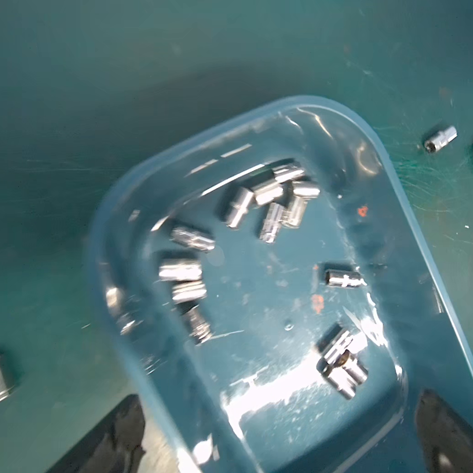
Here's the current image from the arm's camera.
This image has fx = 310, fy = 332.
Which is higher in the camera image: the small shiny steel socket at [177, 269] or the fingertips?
the small shiny steel socket at [177, 269]
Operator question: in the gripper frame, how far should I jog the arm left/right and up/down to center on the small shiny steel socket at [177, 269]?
left by 6 cm, down by 3 cm
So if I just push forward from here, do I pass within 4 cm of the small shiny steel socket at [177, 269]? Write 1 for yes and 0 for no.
0
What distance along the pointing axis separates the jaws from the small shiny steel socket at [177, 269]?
9 cm
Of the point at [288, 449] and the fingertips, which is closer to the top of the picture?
the fingertips
